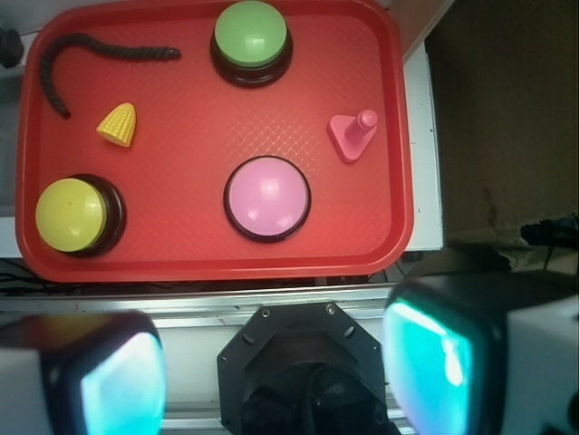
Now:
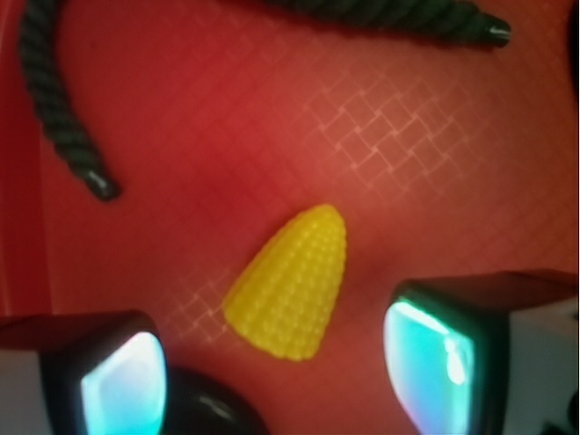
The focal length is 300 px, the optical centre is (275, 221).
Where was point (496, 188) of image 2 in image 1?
[186, 98]
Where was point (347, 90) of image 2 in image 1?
[138, 77]
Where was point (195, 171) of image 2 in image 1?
[93, 105]
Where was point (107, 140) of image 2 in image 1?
[65, 99]
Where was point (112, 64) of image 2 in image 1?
[69, 77]
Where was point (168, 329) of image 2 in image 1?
[81, 160]
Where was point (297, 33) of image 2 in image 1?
[124, 63]
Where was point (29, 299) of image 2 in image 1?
[30, 155]
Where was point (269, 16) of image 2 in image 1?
[116, 60]
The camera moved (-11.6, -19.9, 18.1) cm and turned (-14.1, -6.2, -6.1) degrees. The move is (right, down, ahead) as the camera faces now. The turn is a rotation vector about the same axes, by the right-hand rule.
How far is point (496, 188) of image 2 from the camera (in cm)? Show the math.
In image 1: (186, 98)
Lens distortion: too large to triangulate
Estimated depth ≈ 9.5 cm
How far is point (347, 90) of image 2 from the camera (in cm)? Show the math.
In image 1: (138, 77)
Lens distortion: too large to triangulate
Estimated depth ≈ 9.4 cm
